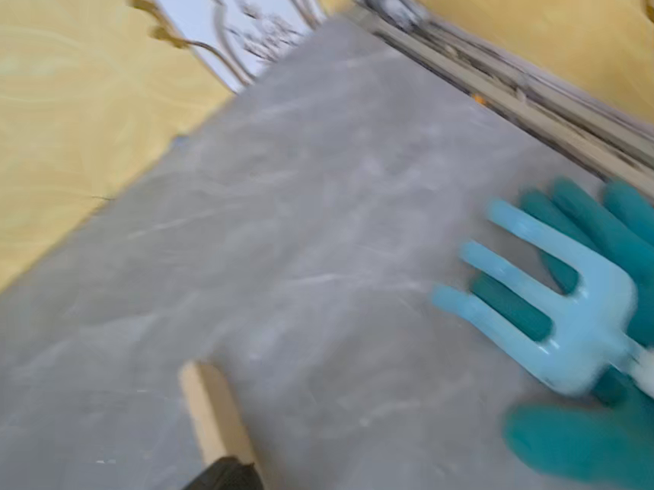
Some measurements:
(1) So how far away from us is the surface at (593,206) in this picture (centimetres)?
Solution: 25.6
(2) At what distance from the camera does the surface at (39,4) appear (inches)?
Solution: 18.4
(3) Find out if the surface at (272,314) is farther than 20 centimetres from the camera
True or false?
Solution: true
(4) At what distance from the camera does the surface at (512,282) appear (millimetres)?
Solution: 262
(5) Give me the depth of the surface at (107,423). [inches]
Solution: 15.8
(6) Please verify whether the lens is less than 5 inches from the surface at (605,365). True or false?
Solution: false
